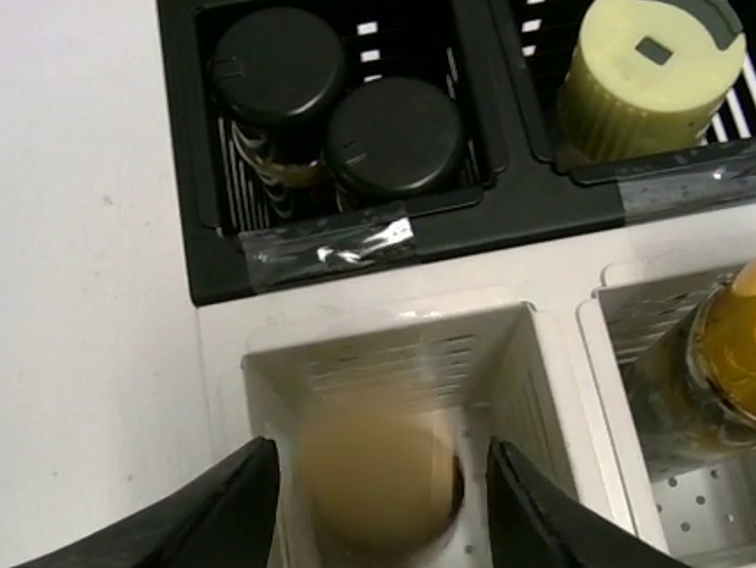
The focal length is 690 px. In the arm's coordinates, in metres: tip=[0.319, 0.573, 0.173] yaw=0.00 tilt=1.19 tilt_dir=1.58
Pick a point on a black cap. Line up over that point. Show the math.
Black cap: at (396, 132)
Where the gripper would land: (396, 523)
Error right in the picture ≈ 0.001 m
Error up in the picture ≈ 0.092 m
Picture right, in the arm's axes = (cos(yaw), sin(yaw)) = (cos(0.00), sin(0.00)) = (1.000, 0.000)
Picture up, in the arm's axes = (-sin(yaw), cos(yaw)) = (0.000, 1.000)
Move = error right × picture right + error up × picture up = 0.001 × (1.000, 0.000) + 0.092 × (0.000, 1.000) = (0.001, 0.092) m
New position = tip + move = (0.319, 0.573) + (0.001, 0.092) = (0.320, 0.665) m
Distance to move = √(0.001² + 0.092²) = 0.092 m
Lined up before the move (within 0.02 m)? 0.092 ≥ 0.02, so no
